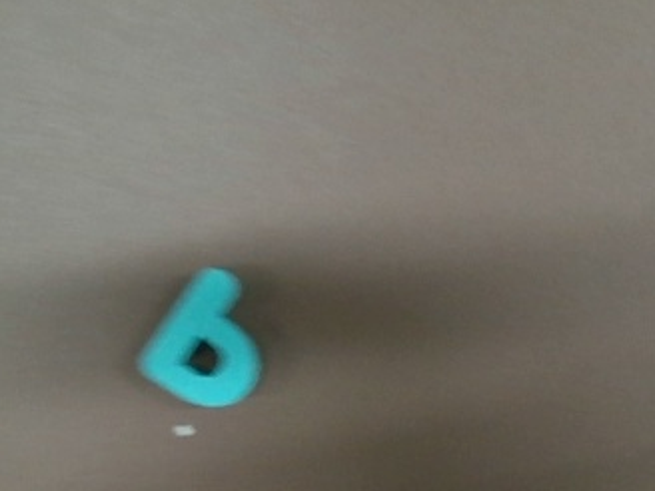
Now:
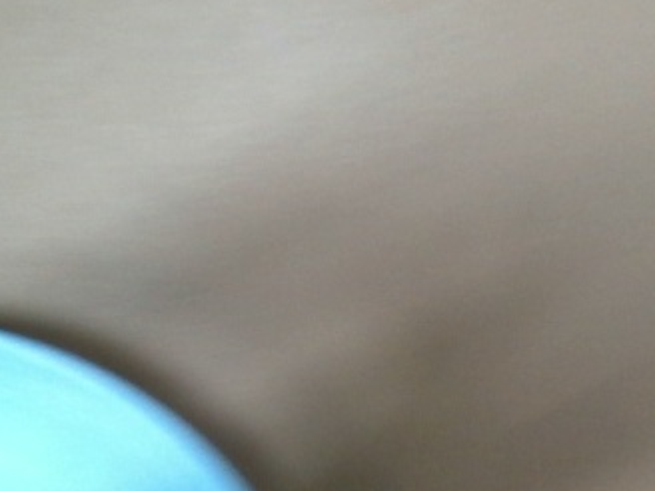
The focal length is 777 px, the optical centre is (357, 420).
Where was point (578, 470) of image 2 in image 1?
out of view
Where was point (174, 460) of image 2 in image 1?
out of view
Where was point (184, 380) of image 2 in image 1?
out of view
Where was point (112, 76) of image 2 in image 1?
out of view
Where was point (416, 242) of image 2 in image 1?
out of view
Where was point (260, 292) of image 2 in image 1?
out of view
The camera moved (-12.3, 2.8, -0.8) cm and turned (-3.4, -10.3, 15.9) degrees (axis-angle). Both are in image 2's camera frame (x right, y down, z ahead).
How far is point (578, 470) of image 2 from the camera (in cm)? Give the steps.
In image 1: out of view, so can't triangulate
Depth ≈ 22.6 cm
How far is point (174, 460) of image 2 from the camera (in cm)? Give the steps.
In image 1: out of view, so can't triangulate
Depth ≈ 19.7 cm
